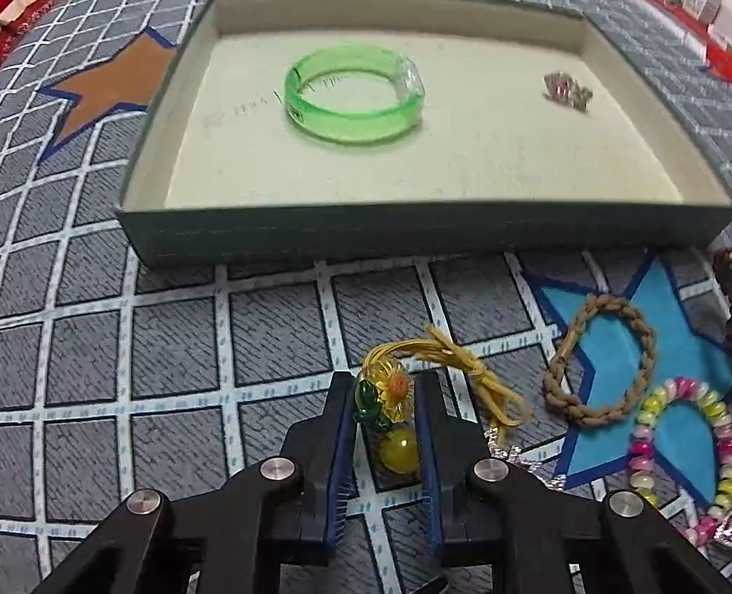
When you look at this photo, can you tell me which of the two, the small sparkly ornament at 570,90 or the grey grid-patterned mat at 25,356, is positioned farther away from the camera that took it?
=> The small sparkly ornament.
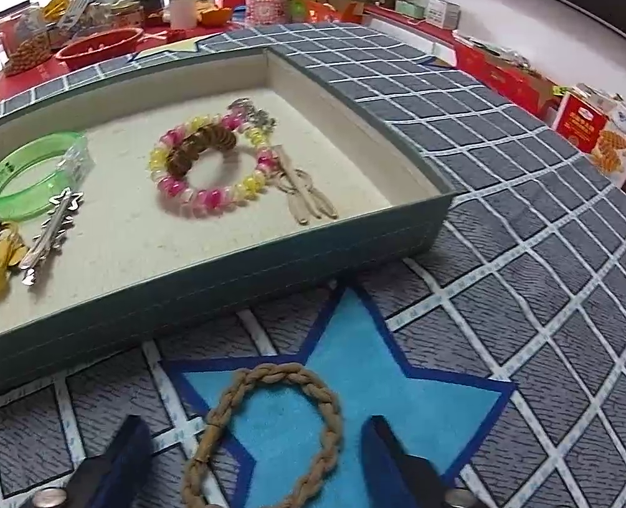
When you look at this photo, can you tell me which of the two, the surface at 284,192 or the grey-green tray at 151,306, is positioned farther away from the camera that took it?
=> The surface at 284,192.
